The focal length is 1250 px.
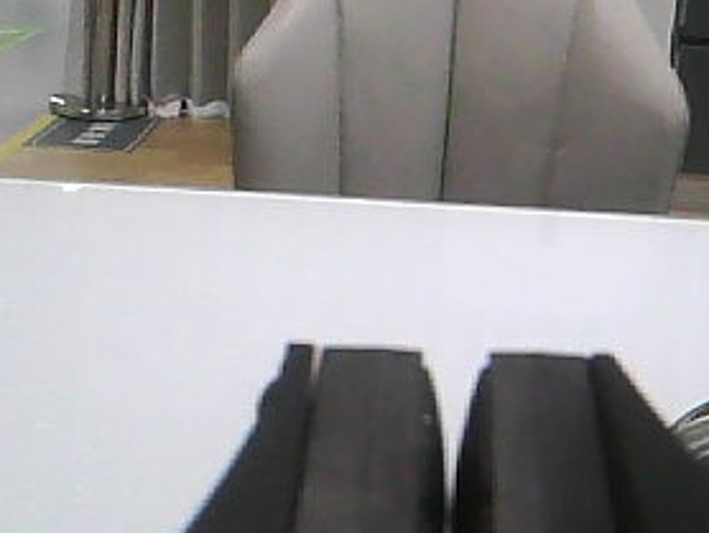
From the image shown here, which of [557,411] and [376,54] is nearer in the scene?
[557,411]

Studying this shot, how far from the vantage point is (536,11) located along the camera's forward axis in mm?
1354

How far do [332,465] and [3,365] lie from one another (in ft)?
1.874

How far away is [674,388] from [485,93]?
30.18 inches

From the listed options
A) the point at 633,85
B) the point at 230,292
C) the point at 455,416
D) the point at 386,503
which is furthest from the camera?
the point at 633,85

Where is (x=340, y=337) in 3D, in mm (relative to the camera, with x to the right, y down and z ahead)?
(-7, 39, 695)

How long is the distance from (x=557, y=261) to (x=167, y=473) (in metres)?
0.357

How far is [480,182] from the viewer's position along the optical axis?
1.391 meters

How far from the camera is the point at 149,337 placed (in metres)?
0.681

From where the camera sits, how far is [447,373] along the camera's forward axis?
66.0 cm

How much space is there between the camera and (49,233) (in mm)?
817

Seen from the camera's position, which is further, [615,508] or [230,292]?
[230,292]

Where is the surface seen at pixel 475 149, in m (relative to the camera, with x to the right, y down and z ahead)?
(0.135, -0.130, 1.387)

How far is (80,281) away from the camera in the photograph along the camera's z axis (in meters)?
0.748

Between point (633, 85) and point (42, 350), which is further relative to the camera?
point (633, 85)

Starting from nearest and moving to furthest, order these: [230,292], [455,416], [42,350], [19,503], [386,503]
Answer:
1. [386,503]
2. [19,503]
3. [455,416]
4. [42,350]
5. [230,292]

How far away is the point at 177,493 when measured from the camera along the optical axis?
0.538 m

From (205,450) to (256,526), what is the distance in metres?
0.496

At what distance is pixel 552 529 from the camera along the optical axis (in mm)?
91

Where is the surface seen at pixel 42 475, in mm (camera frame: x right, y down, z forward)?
(-128, 85, 547)

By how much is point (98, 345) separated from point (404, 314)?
6.75 inches

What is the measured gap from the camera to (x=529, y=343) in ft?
2.294

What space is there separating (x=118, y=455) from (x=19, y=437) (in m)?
0.046
